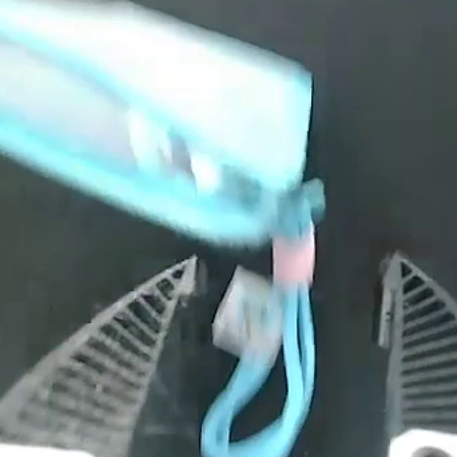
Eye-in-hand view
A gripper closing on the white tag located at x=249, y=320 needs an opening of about 2.8 cm.
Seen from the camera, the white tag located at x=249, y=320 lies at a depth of 25.2 cm.
